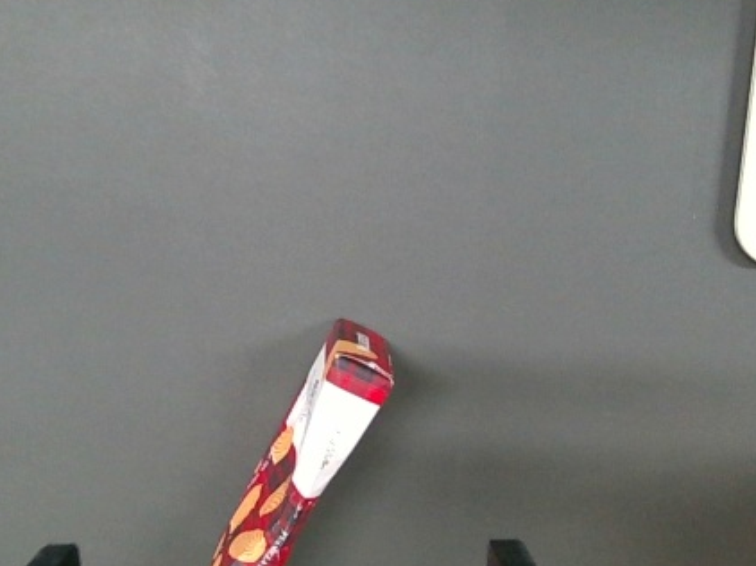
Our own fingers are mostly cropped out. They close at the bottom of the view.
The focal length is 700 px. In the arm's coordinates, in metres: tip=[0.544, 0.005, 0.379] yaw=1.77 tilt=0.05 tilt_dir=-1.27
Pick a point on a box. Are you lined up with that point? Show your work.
Box: at (296, 475)
Where the gripper would land: (337, 310)
Error right in the picture ~ -0.024 m
Error up in the picture ~ -0.092 m
Picture right, in the arm's axes = (cos(yaw), sin(yaw)) = (cos(1.77), sin(1.77)) = (-0.198, 0.980)
Picture up, in the arm's axes = (-sin(yaw), cos(yaw)) = (-0.980, -0.198)
Move = error right * picture right + error up * picture up = -0.024 * (-0.198, 0.980) + (-0.092) * (-0.980, -0.198) = (0.095, -0.005) m
Goal = tip + move = (0.544, 0.005) + (0.095, -0.005) = (0.639, 0.000) m
Length of the move = sqrt(0.095**2 + (-0.005)**2) = 0.095 m
Lined up (within 0.02 m)? 0.095 >= 0.02, so no
